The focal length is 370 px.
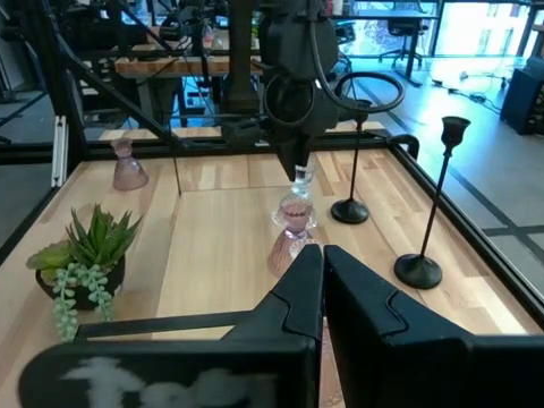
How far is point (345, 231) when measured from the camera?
2.034 feet

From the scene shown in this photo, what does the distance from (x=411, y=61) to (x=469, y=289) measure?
179.51 inches

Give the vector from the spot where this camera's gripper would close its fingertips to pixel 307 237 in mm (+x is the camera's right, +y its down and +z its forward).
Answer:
(29, 23, 357)

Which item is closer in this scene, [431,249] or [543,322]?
[543,322]

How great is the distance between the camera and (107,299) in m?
0.458

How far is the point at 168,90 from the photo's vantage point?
1794 mm

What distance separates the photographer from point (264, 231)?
21.72 inches

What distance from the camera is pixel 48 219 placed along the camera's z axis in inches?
26.10

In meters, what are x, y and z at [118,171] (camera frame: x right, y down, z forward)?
(-0.301, -0.064, 0.745)

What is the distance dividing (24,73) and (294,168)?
4.497m

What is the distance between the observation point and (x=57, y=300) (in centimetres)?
43.5

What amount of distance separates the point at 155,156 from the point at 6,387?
0.554m

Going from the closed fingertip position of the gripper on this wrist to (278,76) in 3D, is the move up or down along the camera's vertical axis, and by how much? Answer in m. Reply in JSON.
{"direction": "up", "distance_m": 0.165}

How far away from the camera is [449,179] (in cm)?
249.1

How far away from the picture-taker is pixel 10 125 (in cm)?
328.5

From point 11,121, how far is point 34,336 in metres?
3.642

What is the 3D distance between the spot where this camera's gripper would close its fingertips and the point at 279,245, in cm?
36.8

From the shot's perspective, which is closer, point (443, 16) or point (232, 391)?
point (232, 391)

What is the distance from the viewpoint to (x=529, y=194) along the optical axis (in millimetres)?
2324

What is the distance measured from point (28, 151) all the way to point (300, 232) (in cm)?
71.9

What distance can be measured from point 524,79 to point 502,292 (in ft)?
10.979

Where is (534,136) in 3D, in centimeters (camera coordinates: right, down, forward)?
(232.0, -59.7, 311.2)

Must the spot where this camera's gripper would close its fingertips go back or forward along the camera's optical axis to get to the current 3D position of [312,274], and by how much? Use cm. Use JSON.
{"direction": "back", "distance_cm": 2.5}

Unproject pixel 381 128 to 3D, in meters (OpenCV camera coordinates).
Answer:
(0.293, -0.202, 0.973)

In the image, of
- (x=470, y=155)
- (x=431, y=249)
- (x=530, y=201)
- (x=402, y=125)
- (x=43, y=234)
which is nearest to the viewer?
(x=431, y=249)

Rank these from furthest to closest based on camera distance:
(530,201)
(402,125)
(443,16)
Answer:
1. (443,16)
2. (402,125)
3. (530,201)
